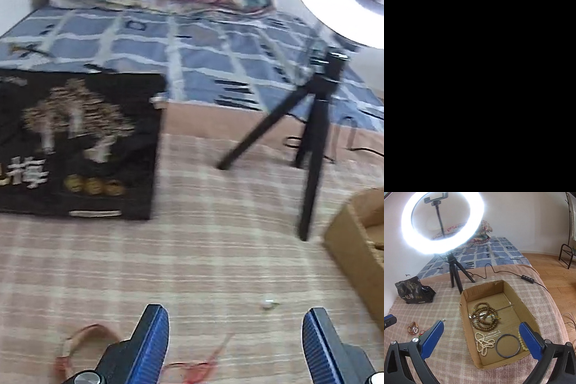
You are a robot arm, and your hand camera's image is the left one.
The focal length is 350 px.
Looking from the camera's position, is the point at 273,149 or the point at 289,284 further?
the point at 273,149

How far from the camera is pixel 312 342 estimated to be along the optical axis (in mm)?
94

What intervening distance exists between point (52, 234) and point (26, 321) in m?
0.093

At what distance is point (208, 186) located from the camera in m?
0.398

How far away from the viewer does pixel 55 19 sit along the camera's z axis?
0.837 m

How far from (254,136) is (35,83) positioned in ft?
0.804

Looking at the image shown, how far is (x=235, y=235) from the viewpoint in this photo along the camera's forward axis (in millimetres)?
351

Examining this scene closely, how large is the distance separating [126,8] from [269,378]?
102.8cm

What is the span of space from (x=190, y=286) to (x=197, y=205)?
10.3 centimetres

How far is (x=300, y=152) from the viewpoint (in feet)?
1.441

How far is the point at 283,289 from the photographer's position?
30.9 cm

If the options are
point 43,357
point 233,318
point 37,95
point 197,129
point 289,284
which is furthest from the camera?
point 197,129

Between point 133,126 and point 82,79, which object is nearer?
point 82,79

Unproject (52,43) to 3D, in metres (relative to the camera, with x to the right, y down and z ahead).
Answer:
(-0.326, -0.343, 0.697)

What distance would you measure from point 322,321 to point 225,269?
0.732 feet

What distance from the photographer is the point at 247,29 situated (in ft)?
3.227

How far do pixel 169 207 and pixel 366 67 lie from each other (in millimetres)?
1719

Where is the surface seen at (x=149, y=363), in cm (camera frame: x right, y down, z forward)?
(-1.3, 4.7, 8.7)

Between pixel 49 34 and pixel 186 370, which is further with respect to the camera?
pixel 49 34

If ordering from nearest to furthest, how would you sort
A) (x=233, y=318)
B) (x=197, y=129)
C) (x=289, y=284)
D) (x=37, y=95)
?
(x=37, y=95)
(x=233, y=318)
(x=289, y=284)
(x=197, y=129)

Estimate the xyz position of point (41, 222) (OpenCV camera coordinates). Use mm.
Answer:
(-149, 27, 319)

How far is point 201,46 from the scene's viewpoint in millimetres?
792

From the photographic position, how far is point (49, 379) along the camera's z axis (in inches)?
8.43
